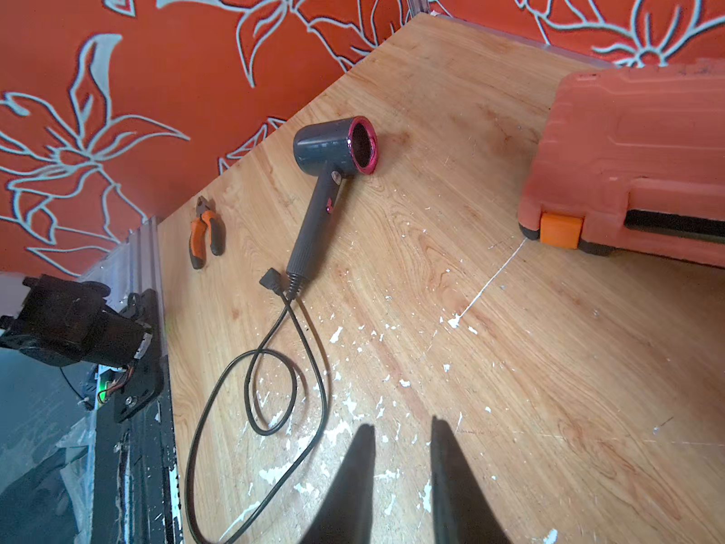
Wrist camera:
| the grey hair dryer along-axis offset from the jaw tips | 15.5 inches |
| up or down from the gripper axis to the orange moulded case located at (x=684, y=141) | up |
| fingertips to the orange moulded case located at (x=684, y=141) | 13.0 inches |
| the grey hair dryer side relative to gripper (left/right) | left |
